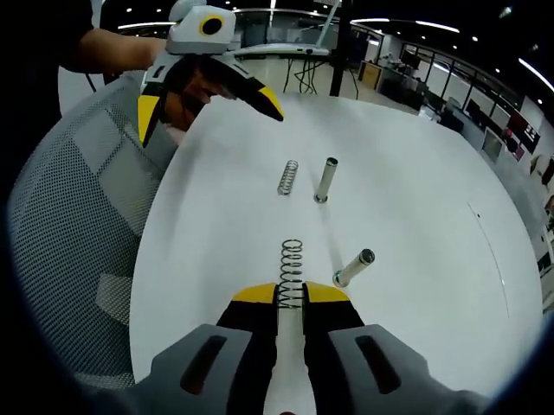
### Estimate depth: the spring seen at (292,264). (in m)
Approx. 0.166 m.

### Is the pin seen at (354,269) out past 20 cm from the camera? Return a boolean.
False

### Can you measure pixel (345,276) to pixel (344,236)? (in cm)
Approx. 5.5 cm.

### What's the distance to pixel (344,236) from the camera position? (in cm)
Approx. 19.0 cm.

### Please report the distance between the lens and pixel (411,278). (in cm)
Approx. 15.6 cm.

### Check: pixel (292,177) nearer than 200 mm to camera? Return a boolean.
False

